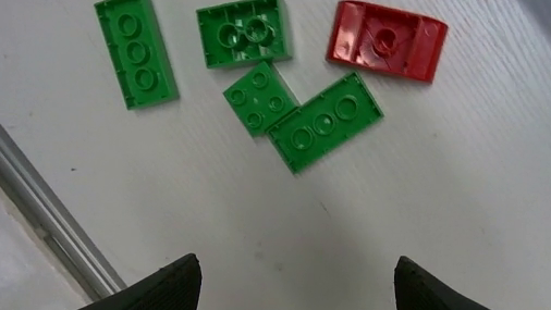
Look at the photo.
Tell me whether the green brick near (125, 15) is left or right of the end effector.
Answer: Left for the green brick near (125, 15).
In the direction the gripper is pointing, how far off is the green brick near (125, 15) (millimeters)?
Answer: I'd say 172 mm.
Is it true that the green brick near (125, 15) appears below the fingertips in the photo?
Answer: No.
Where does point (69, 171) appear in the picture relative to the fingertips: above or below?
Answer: In the picture, point (69, 171) is above the fingertips.
